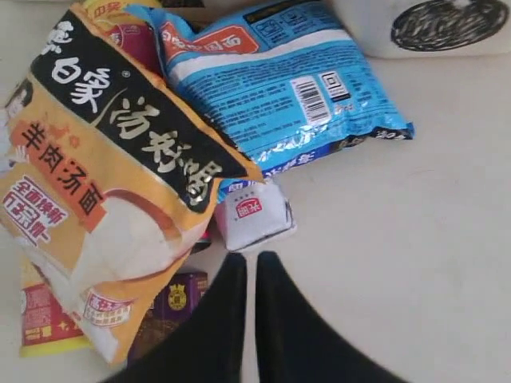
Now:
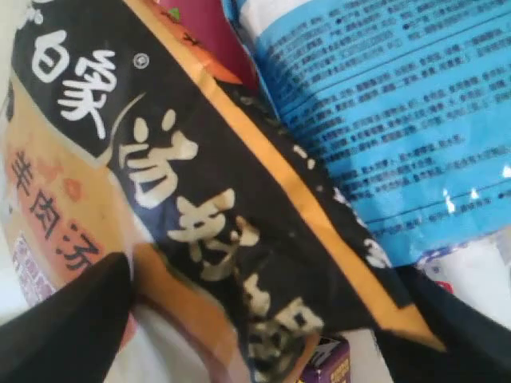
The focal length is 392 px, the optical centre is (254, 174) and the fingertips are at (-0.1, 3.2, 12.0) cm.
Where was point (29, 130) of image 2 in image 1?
[45, 110]
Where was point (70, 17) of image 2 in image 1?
[81, 51]
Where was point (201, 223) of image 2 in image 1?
[162, 142]
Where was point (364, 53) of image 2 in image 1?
[229, 89]
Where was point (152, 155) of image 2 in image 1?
[134, 114]
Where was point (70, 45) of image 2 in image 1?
[81, 65]
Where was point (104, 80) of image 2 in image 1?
[101, 83]
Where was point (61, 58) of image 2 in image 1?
[75, 71]
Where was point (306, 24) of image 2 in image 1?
[205, 76]
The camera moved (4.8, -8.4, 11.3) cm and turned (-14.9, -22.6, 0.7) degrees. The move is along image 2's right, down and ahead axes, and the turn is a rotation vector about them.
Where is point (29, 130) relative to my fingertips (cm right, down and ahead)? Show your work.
Same point in image 1: (45, 110)
Lens distortion: small
Without the rotation = (45, 110) rotated by (14.9, 22.6, -0.7) degrees = (208, 14)
Shift in x = 208 - 29 = 179 px
Pixels from centre = 208 - 254 = -46 px
Depth = (focal length * move right - pixels from centre * move ahead) / shift = (392 * 4.8 - (-46) * 11.3) / 179 = (1881.6 - (-519.8)) / 179 = 2401.4 / 179 = 13.4 cm
Right of the camera = (x - centre x) * depth / focal length = (29 - 254) * 13.4 / 392 = -7.7 cm
Down from the camera = (y - centre y) * depth / focal length = (130 - 174) * 13.4 / 392 = -1.5 cm
Offset = (right, down, depth) - fingertips = (-7.7, -1.5, 13.4) - (-0.1, 3.2, 12.0) = (-7.6, -4.7, 1.4) cm
Between the fingers? no
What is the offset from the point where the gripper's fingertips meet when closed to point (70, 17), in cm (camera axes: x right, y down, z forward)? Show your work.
Same point in image 1: (81, 51)
Lens distortion: small
Without the rotation = (81, 51) rotated by (14.9, 22.6, -0.7) degrees = (235, -55)
Shift in x = 235 - 70 = 165 px
Pixels from centre = 235 - 254 = -19 px
Depth = (focal length * move right - pixels from centre * move ahead) / shift = (392 * 4.8 - (-19) * 11.3) / 165 = (1881.6 - (-214.7)) / 165 = 2096.3 / 165 = 12.7 cm
Right of the camera = (x - centre x) * depth / focal length = (70 - 254) * 12.7 / 392 = -6.0 cm
Down from the camera = (y - centre y) * depth / focal length = (17 - 174) * 12.7 / 392 = -5.1 cm
Offset = (right, down, depth) - fingertips = (-6.0, -5.1, 12.7) - (-0.1, 3.2, 12.0) = (-5.9, -8.3, 0.7) cm
Between the fingers? no
